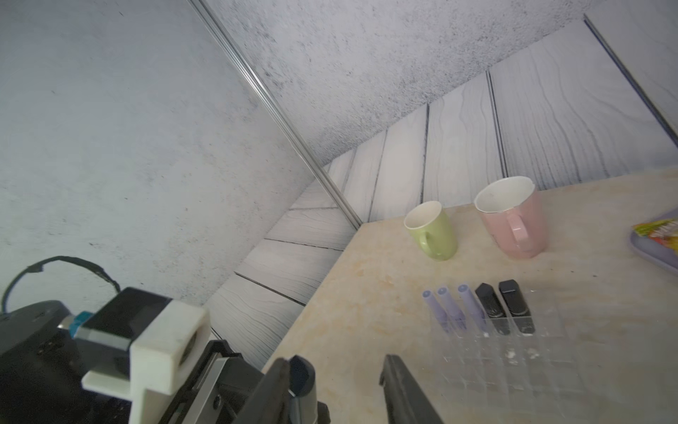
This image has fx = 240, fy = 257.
Which is further off, the spot at pixel <308, 100> or the spot at pixel <343, 56>?

The spot at pixel <308, 100>

Please report the distance between the lens and the spot at pixel <238, 39>. No need to be exact.

Roughly 68 cm

30 cm: is the spot at pixel <548, 126> farther than that from the camera? Answer yes or no.

Yes

I want to know how far the spot at pixel <404, 369> is from the camera. No need to be exact.

Roughly 8 cm

In this picture, how far from the camera is the spot at pixel <57, 66>? No need to be exact.

Roughly 48 cm

